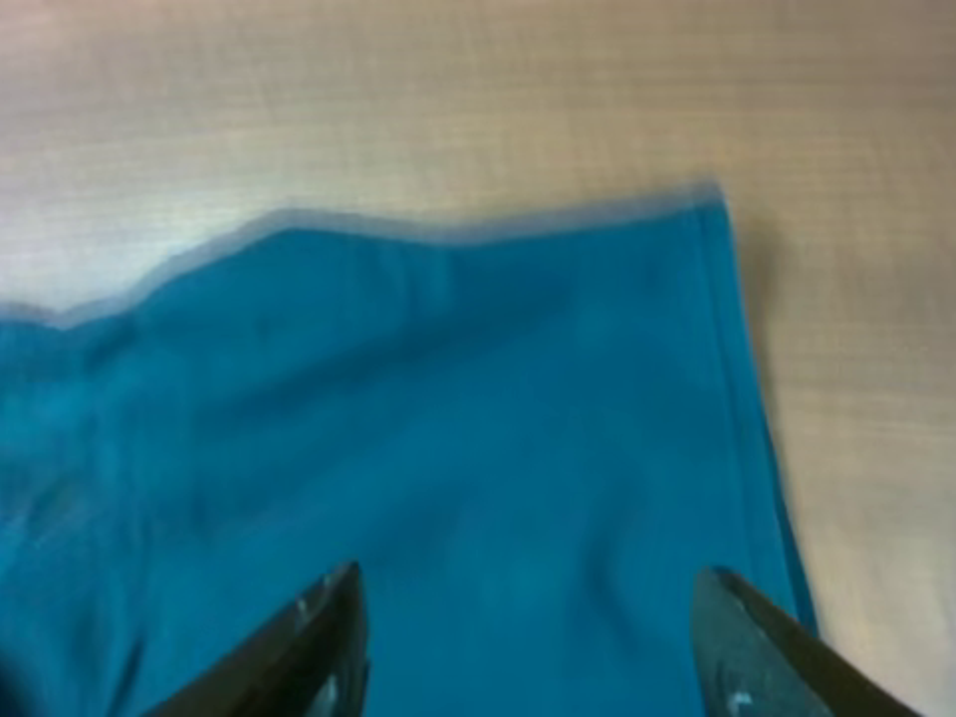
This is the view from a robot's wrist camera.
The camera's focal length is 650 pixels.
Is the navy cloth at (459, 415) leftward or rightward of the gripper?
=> left
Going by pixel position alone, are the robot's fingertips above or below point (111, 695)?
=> above
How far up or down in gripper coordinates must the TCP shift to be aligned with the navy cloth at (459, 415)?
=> 5.7 cm down
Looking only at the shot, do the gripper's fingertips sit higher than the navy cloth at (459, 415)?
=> no
